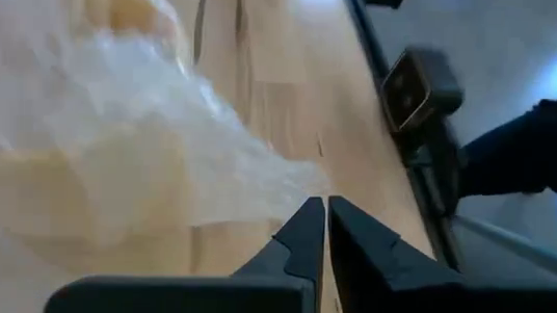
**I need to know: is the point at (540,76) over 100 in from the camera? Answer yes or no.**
No.

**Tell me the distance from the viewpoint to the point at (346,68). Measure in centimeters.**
About 28.0 cm.

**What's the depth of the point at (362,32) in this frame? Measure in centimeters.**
I'd estimate 30.9 cm.

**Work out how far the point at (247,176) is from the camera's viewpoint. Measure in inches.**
Approximately 8.3 in.

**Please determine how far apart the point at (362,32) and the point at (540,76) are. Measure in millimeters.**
Estimated: 1634 mm.

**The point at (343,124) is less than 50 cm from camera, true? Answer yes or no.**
Yes.

